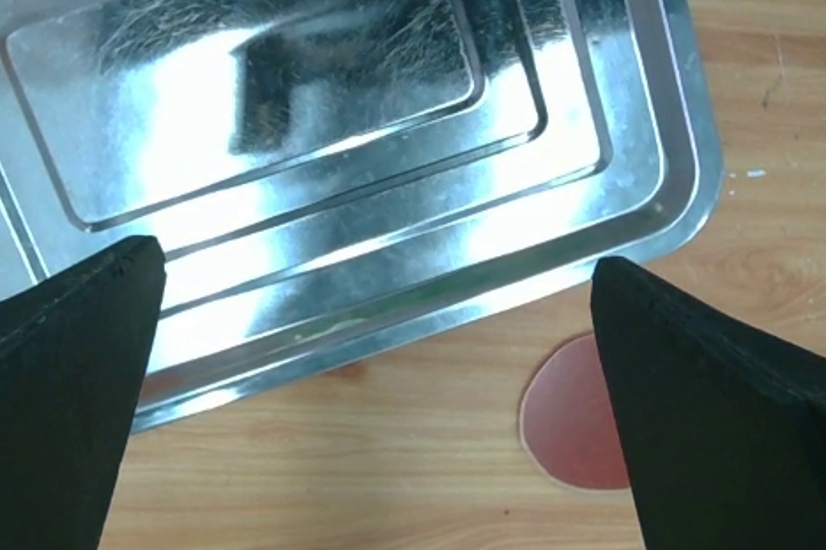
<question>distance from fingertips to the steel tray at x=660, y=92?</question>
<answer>21.2cm</answer>
